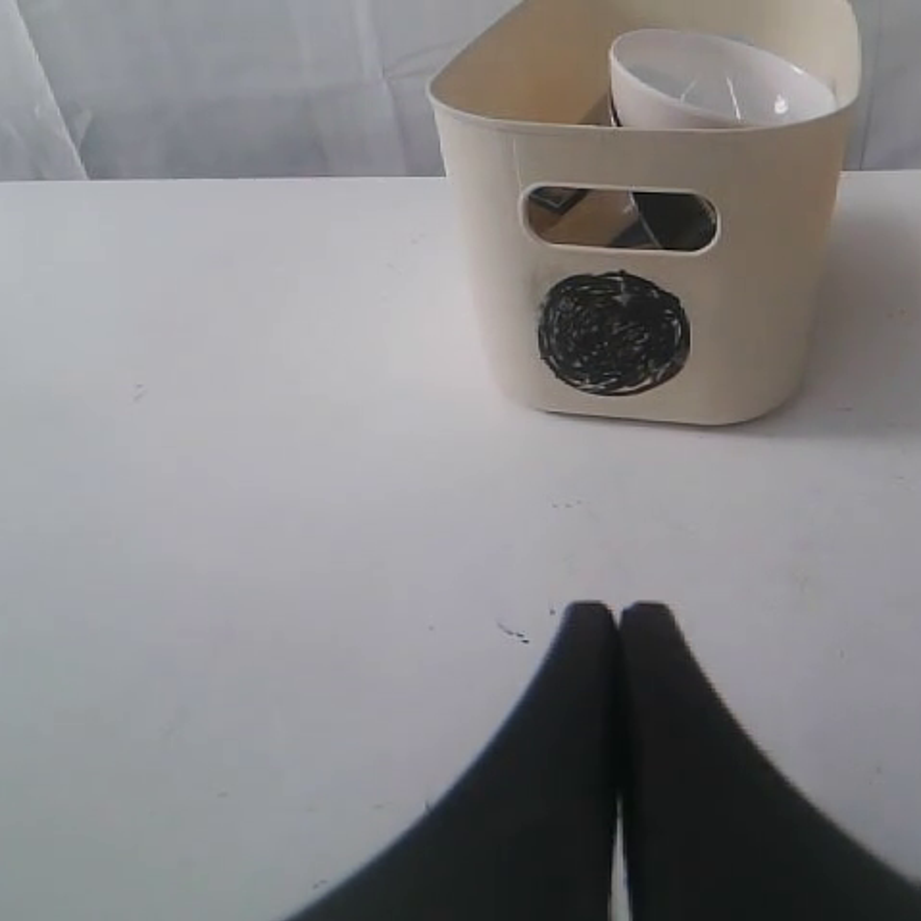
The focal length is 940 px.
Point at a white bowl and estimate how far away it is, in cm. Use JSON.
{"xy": [677, 77], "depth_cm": 48.0}
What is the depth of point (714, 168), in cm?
34.9
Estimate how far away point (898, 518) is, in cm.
38.6
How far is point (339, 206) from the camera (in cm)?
67.0
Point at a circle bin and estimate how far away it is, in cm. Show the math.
Pixel: (604, 331)
Edge pixels: (460, 212), (831, 212)
Apparent span = 831 − 460 = 371 px
Real span ≈ 15.3 cm
Depth = focal length × real span / apparent span = 940 × 15.3 / 371 = 38.8 cm
